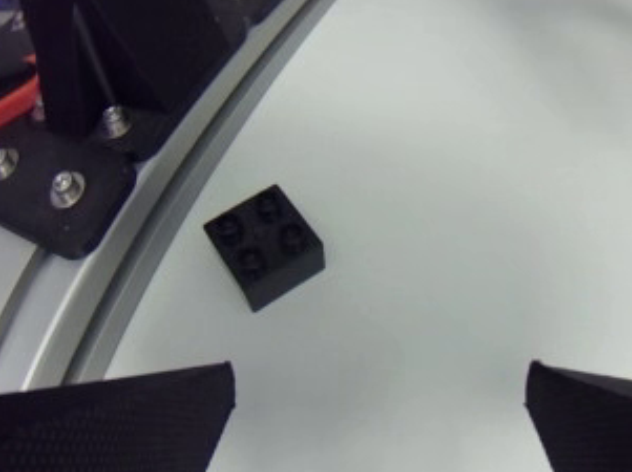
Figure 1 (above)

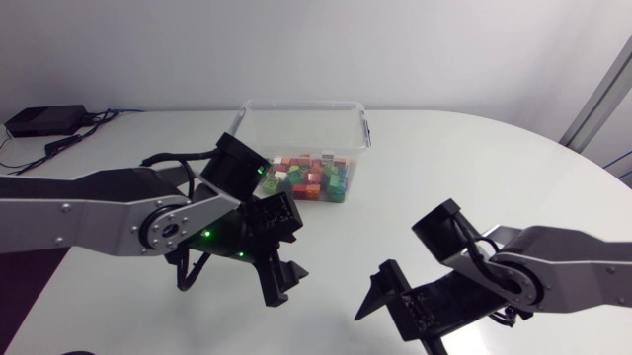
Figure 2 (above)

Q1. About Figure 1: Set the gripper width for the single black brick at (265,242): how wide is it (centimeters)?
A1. 3.1

